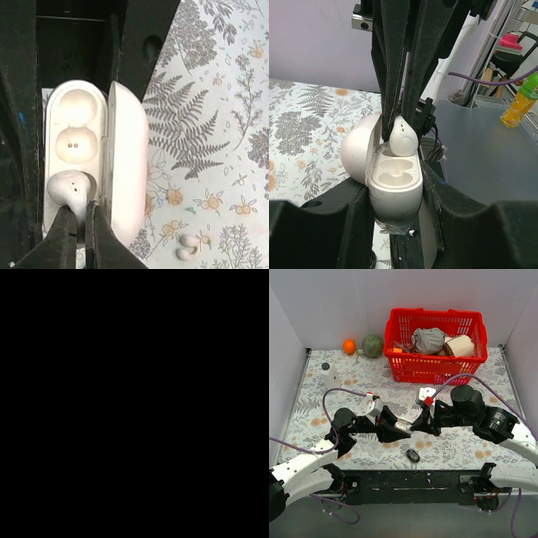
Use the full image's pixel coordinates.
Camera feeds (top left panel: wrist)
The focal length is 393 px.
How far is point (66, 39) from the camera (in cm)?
17.6
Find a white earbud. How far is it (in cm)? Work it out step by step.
Position in the image: (71, 190)
Edge pixels: (61, 205), (89, 177)
Size in the image = √((89 − 61)² + (205 − 177)²) = 40 px
Actual size ≈ 1.5 cm
Distance = focal length × actual size ÷ size in the image = 393 × 1.5 ÷ 40 = 14.7 cm
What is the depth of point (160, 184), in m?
0.452
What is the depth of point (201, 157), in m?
0.460
